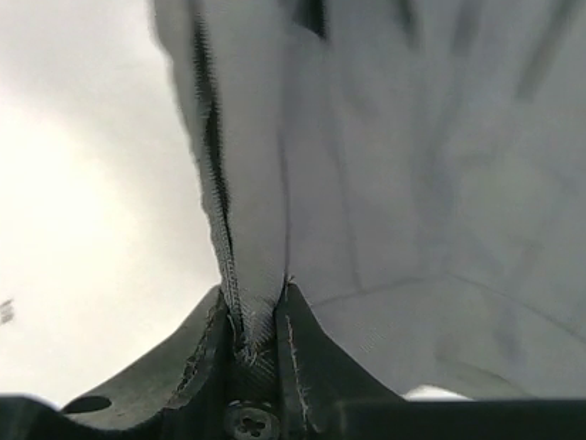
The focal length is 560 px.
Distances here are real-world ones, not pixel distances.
Euclidean point 345,277–point 346,372:
0.186 metres
depth to point 412,253:
0.273 metres
depth reading for point 74,334:
0.299 metres
point 346,372 range from camera:
0.087 metres
point 565,294 or point 237,376 farther away:
point 565,294
camera depth of point 345,277:
0.272 metres
point 447,286 depth:
0.278 metres
